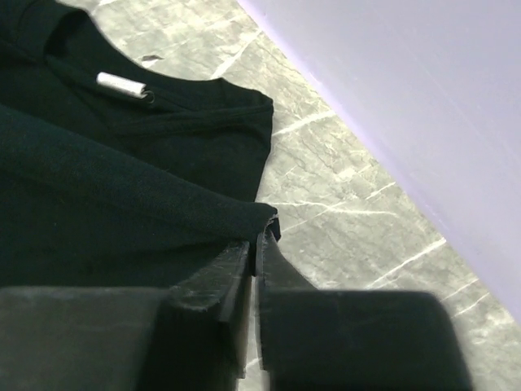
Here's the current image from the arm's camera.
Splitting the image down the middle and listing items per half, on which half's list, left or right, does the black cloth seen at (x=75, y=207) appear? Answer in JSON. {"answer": "left"}
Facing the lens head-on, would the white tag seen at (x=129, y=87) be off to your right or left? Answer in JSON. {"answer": "right"}
